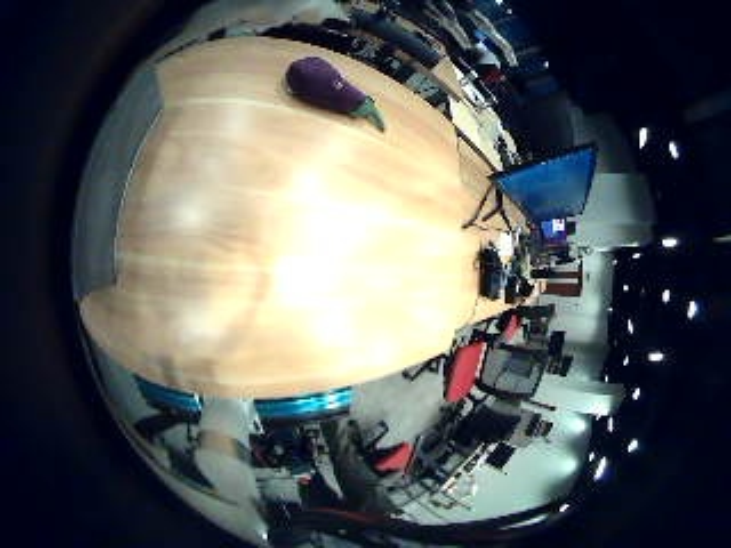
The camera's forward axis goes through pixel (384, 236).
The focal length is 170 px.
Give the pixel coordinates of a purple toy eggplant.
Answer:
(330, 87)

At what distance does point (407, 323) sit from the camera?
0.34 meters

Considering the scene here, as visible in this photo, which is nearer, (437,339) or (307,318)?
(307,318)

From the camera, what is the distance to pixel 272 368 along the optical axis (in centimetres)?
19.5

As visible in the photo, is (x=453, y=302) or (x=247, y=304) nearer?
(x=247, y=304)

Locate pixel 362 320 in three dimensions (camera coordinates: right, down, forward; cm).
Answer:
(-3.7, 12.6, 28.6)

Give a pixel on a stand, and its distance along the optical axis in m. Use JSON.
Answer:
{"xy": [499, 204], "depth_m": 0.792}

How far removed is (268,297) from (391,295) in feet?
0.70

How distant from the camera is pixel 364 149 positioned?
0.30 m

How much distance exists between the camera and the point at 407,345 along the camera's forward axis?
343 mm

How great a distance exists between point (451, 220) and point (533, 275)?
1793 mm

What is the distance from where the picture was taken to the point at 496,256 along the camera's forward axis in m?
0.63

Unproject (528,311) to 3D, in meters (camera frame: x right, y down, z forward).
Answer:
(1.845, 0.789, 1.648)

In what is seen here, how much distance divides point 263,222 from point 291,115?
19.4 centimetres

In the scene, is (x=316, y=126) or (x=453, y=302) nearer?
(x=316, y=126)

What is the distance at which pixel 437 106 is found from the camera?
2.658 ft

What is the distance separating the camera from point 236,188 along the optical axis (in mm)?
181

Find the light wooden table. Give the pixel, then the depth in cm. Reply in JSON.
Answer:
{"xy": [286, 252], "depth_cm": 22.3}

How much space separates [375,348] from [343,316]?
3.88 inches

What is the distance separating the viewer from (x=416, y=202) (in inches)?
14.64
